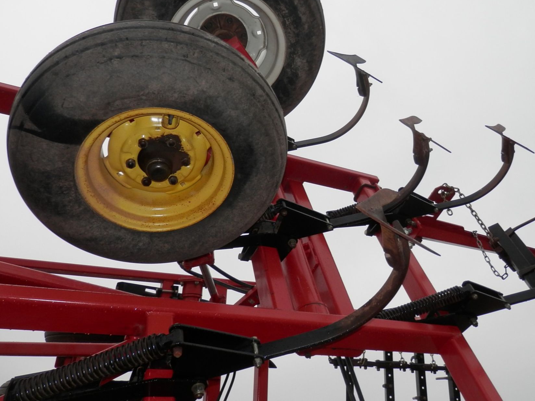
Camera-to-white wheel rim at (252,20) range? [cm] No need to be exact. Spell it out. Two hundred thirty centimetres.
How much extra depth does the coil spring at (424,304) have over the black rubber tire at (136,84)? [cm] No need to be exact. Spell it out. Forty-two centimetres.
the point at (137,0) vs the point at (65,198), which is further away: The point at (137,0).
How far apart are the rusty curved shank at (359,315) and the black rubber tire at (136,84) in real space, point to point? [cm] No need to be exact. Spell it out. Eighty-two centimetres.
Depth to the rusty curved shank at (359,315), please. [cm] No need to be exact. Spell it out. One hundred fifty-nine centimetres.
